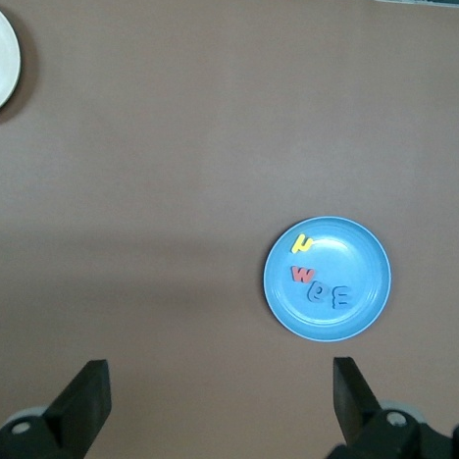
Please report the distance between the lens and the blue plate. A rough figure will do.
61 centimetres
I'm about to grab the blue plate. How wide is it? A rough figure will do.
20 centimetres
